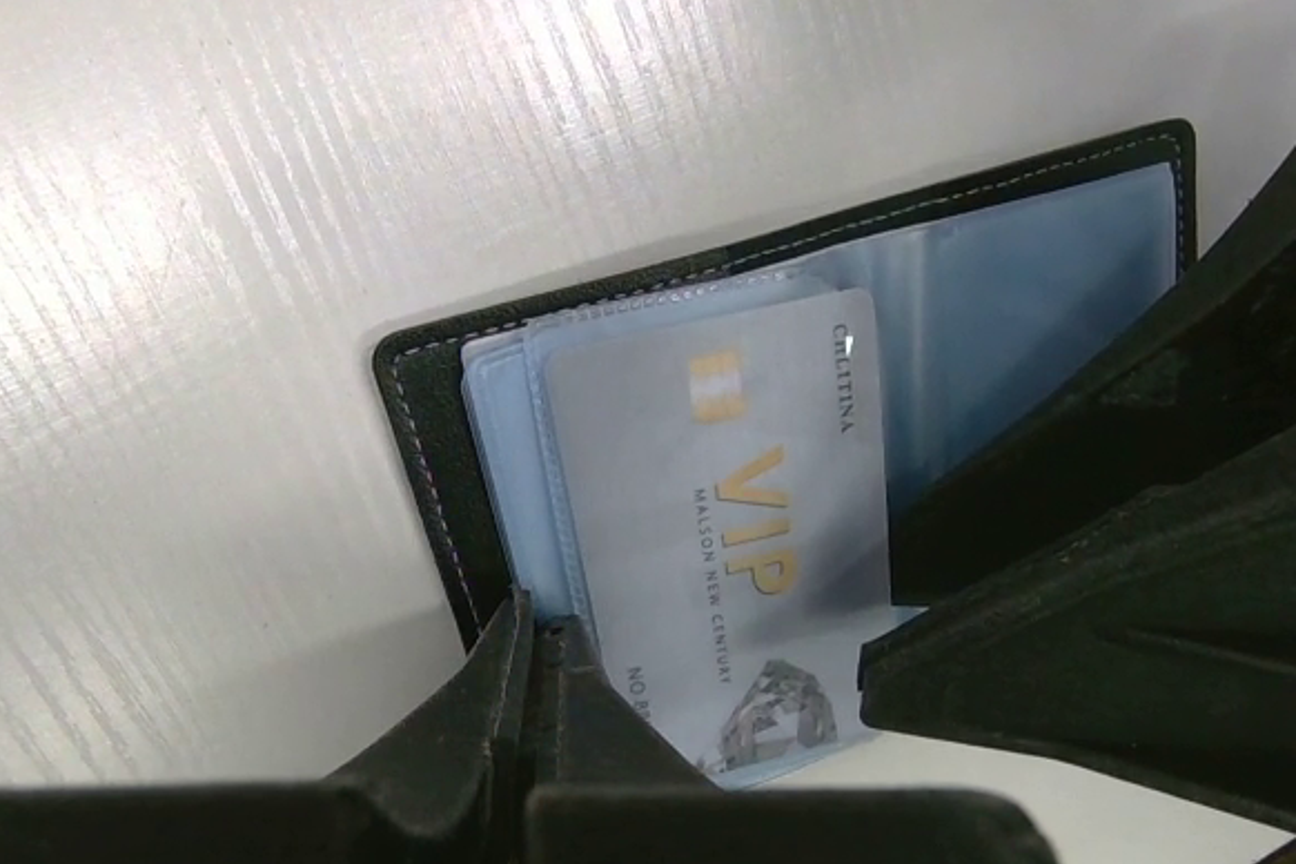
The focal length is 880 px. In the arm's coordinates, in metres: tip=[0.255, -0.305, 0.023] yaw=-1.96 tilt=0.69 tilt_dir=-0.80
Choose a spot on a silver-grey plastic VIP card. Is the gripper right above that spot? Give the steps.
Silver-grey plastic VIP card: at (720, 437)
Spot straight below the gripper: (539, 618)
Offset right in the image ≈ 0.027 m
Offset up in the image ≈ 0.034 m
Image right, in the arm's axes = (cos(yaw), sin(yaw)) = (cos(-1.96), sin(-1.96)) = (-0.379, -0.925)
Image up, in the arm's axes = (-sin(yaw), cos(yaw)) = (0.925, -0.379)
Move = offset right × image right + offset up × image up = 0.027 × (-0.379, -0.925) + 0.034 × (0.925, -0.379) = (0.021, -0.038) m
Goal = tip + move = (0.255, -0.305) + (0.021, -0.038) = (0.276, -0.343) m
Distance to move = √(0.021² + (-0.038)²) = 0.043 m
Lined up (within 0.02 m)? 0.043 ≥ 0.02, so no
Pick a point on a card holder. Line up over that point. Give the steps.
Card holder: at (417, 359)
Spot straight below the gripper: (539, 618)
Offset right in the image ≈ -0.020 m
Offset up in the image ≈ 0.047 m
Image right, in the arm's axes = (cos(yaw), sin(yaw)) = (cos(-1.96), sin(-1.96)) = (-0.379, -0.925)
Image up, in the arm's axes = (-sin(yaw), cos(yaw)) = (0.925, -0.379)
Move = offset right × image right + offset up × image up = -0.020 × (-0.379, -0.925) + 0.047 × (0.925, -0.379) = (0.051, 0.001) m
Goal = tip + move = (0.255, -0.305) + (0.051, 0.001) = (0.306, -0.304) m
Distance to move = √(0.051² + 0.001²) = 0.051 m
Already lined up (within 0.02 m)? 0.051 ≥ 0.02, so no
